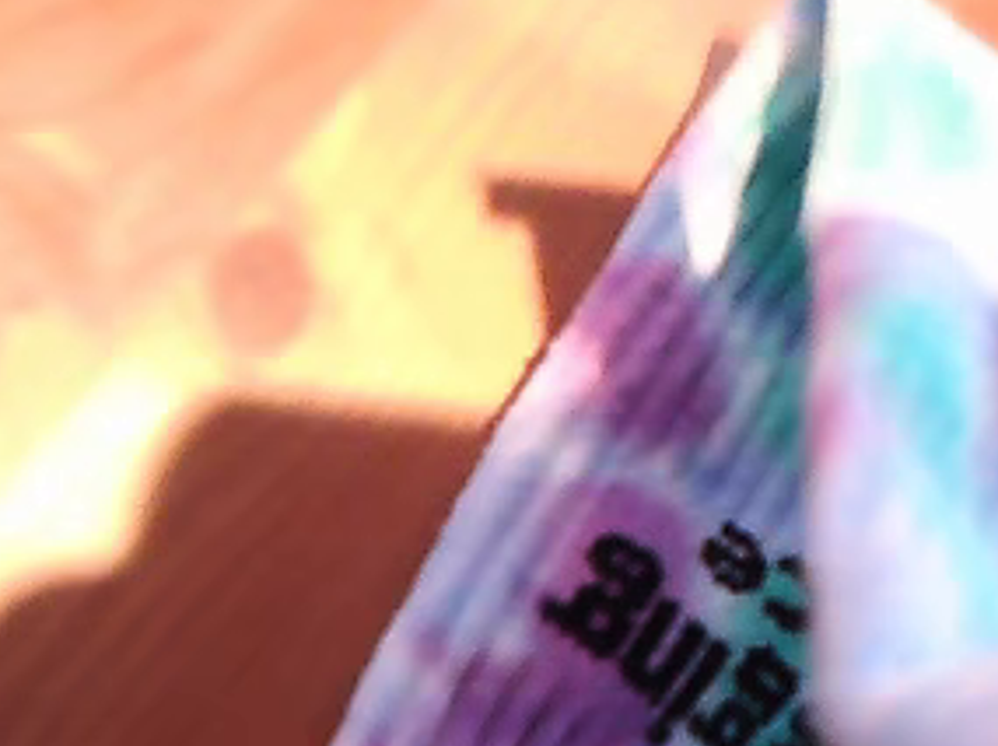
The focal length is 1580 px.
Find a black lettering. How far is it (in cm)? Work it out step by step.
Position in the image: (604, 611)
Opposite edges: (573, 635), (639, 545)
Apparent span = sqrt((639 - 573)**2 + (635 - 545)**2) = 112 px
Real span ~ 1.3 cm
Depth = focal length * real span / apparent span = 1580 * 1.3 / 112 = 18.3 cm
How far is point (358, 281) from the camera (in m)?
0.173
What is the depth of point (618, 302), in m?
0.179
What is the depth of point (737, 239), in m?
0.182
